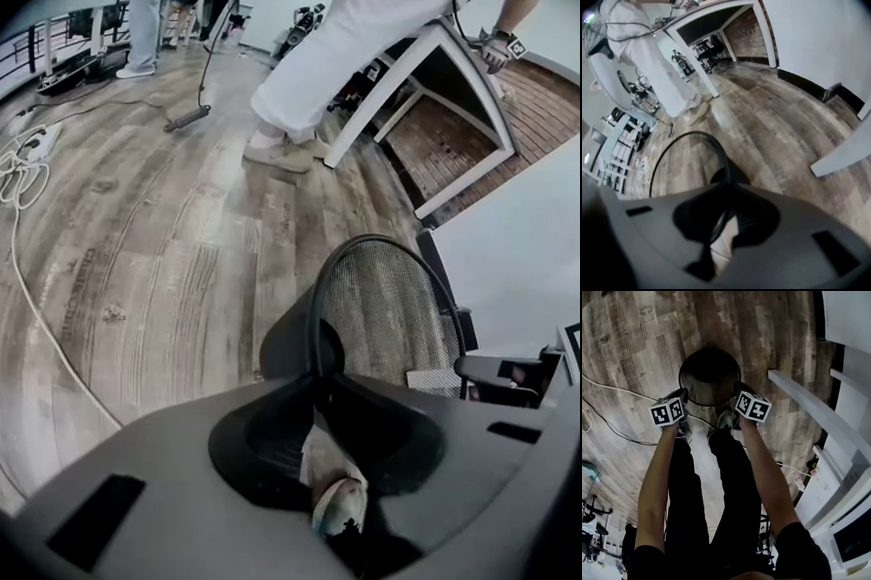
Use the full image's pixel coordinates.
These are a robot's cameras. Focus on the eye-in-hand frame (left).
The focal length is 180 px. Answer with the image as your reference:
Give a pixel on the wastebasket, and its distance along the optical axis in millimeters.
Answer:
(395,314), 522 millimeters

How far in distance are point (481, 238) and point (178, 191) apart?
1105 millimetres

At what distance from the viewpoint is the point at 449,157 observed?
29.13 inches

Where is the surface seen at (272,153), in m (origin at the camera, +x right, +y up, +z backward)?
(-0.074, 0.458, -0.518)

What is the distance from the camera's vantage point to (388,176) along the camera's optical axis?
41.75 inches

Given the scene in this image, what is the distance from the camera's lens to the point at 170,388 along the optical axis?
0.26m

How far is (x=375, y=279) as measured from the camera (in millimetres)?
548

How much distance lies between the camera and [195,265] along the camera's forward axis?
35.8 centimetres

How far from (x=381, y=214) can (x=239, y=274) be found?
726 millimetres

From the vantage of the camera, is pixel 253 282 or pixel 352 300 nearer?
pixel 253 282

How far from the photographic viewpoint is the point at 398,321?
1.693 feet

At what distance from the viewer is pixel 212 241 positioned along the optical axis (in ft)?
1.28

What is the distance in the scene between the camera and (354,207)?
0.67 m

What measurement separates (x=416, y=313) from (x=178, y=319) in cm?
73.4

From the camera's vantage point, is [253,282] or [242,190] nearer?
[253,282]

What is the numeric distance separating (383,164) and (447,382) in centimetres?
154.9

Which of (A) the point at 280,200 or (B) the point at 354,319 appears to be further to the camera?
(A) the point at 280,200

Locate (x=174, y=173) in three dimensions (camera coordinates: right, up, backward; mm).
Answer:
(-332, 318, -412)
